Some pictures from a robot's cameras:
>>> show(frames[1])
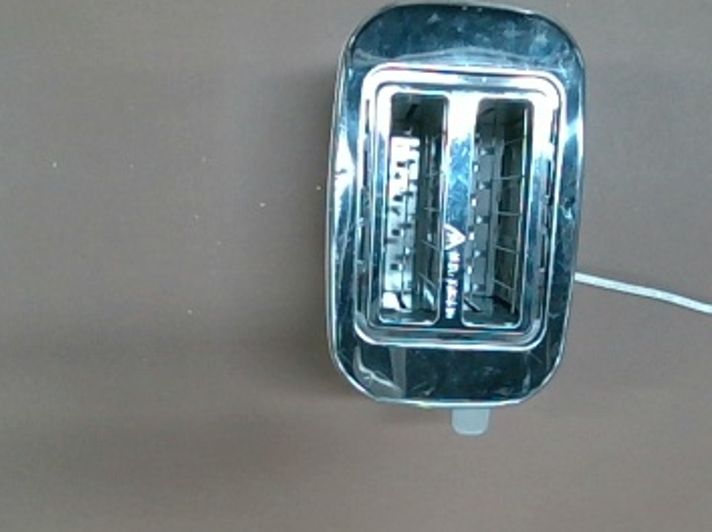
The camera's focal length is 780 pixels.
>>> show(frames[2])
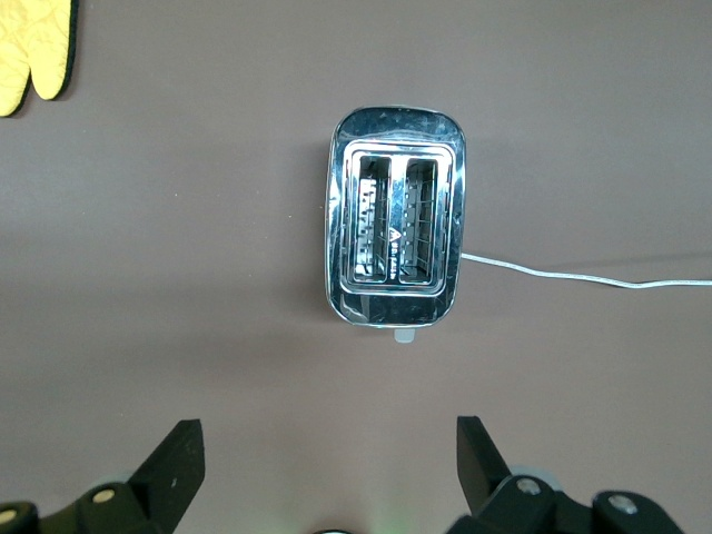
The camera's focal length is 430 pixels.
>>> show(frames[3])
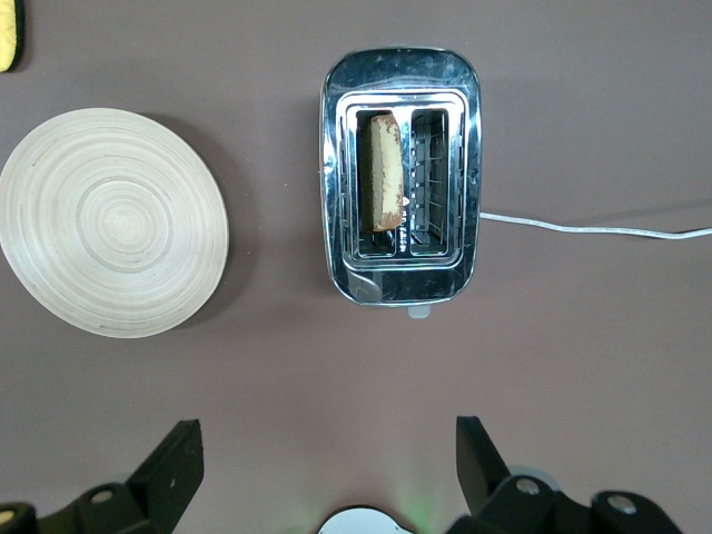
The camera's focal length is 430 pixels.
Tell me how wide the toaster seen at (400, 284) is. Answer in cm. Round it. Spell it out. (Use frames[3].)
Fifteen centimetres
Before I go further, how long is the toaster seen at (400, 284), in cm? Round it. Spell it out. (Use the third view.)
Twenty-four centimetres
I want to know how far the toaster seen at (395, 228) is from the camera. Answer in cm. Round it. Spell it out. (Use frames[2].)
Forty-eight centimetres
